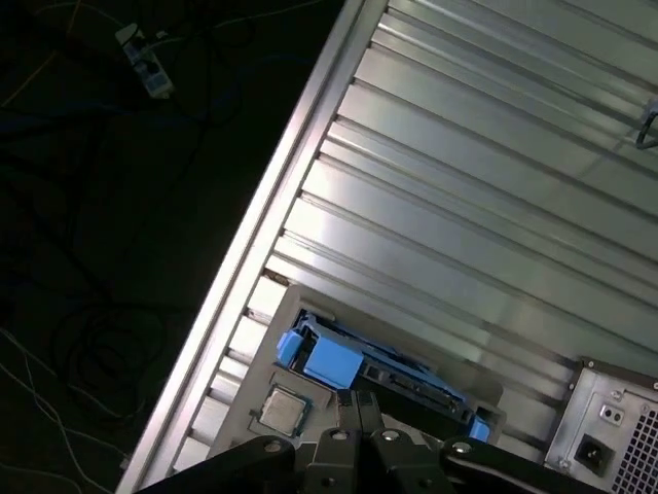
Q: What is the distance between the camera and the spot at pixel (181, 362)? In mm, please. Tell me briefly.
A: Estimated at 366 mm.
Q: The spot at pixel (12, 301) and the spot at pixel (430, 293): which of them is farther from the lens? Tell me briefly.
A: The spot at pixel (12, 301) is further away.
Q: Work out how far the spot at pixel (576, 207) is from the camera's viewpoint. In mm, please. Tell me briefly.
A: 384 mm, roughly.
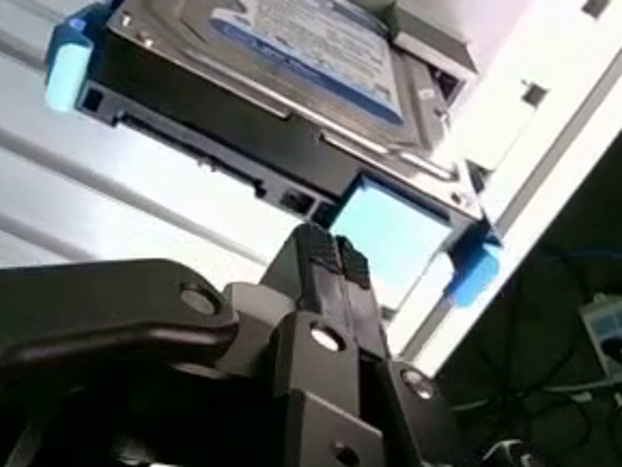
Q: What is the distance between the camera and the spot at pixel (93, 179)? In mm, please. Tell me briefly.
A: Estimated at 379 mm.
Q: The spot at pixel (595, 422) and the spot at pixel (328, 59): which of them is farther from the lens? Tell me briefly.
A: The spot at pixel (595, 422) is further away.
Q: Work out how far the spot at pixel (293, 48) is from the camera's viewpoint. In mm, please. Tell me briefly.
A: 246 mm, roughly.
